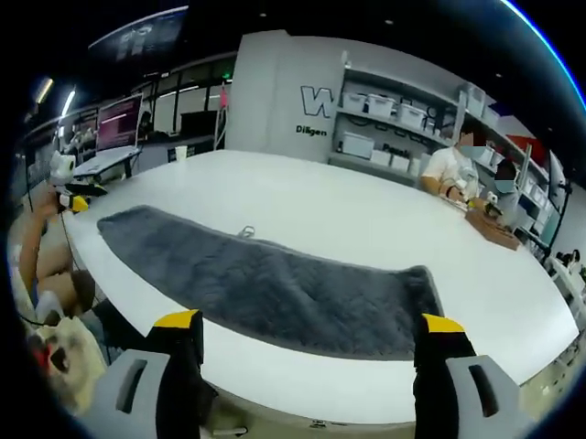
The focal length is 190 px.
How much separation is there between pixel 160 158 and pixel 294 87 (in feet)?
6.820

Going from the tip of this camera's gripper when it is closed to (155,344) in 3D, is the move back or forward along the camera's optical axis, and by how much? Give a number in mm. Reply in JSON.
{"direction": "back", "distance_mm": 70}

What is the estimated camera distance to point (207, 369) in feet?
0.483

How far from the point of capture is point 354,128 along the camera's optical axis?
2.431 meters

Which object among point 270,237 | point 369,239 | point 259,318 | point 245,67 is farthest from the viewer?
point 245,67

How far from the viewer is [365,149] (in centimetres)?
221.1

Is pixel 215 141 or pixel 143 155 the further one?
pixel 215 141

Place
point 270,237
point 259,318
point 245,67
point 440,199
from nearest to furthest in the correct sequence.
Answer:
point 259,318, point 270,237, point 440,199, point 245,67

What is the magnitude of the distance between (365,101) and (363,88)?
0.464 meters

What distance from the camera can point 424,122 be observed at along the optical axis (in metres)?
2.095

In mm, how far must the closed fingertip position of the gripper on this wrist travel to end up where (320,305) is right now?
132

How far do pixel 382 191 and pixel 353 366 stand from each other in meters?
0.801

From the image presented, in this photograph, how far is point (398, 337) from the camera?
204mm

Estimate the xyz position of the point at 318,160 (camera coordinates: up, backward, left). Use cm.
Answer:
(99.7, -275.2, -22.9)

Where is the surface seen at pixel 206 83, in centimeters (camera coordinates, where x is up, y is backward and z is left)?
(295.8, -278.0, 197.6)

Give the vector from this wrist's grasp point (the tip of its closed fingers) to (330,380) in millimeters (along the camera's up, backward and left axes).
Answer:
(-112, -33, -19)

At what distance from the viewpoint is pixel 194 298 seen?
0.224 meters

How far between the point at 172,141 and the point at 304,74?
2040 millimetres

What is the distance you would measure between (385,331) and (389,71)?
3.102 metres

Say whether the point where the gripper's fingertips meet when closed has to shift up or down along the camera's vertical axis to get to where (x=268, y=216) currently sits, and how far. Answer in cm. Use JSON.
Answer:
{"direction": "up", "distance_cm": 8.3}

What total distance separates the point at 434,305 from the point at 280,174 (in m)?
0.750

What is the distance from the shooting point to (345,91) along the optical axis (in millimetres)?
2183

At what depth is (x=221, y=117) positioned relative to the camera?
2394 mm

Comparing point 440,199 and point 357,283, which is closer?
point 357,283

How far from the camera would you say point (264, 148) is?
9.041 ft

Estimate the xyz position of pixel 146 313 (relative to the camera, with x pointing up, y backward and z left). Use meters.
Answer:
(-0.117, -0.180, 0.212)
